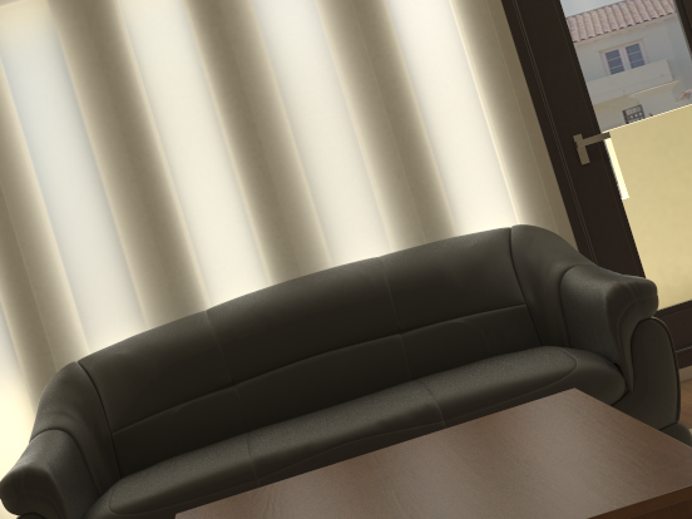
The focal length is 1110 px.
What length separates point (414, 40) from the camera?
15.6 feet

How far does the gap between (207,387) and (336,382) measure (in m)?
0.50

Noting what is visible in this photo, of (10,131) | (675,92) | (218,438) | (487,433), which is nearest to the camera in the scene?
(487,433)

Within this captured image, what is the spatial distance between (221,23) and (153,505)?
6.78ft

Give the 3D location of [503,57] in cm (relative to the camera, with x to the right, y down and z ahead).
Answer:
(68, -87, 478)

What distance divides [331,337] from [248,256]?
2.00 ft

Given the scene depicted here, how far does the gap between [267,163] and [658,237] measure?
5.71ft

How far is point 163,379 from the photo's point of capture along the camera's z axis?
428 centimetres

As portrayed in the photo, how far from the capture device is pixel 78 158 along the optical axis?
4630mm

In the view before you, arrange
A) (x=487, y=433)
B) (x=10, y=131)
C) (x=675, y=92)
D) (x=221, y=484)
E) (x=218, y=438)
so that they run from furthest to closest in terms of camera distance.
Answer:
(x=675, y=92), (x=10, y=131), (x=218, y=438), (x=221, y=484), (x=487, y=433)

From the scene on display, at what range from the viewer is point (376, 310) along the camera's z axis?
14.2 feet

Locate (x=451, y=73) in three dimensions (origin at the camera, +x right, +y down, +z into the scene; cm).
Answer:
(45, -80, 476)

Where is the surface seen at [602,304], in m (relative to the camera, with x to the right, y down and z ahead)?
(0.87, 0.15, 3.84)

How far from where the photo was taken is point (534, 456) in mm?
2692

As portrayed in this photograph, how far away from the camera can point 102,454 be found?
13.9 feet

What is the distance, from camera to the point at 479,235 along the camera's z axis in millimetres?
4553

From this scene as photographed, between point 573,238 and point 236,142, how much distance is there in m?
1.50

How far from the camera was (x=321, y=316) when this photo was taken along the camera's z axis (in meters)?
4.33

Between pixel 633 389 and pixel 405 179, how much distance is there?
140 cm

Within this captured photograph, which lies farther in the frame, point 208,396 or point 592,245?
point 592,245

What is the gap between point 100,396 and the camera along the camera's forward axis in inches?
170

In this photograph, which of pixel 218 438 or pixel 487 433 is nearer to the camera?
pixel 487 433

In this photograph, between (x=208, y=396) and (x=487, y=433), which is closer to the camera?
(x=487, y=433)
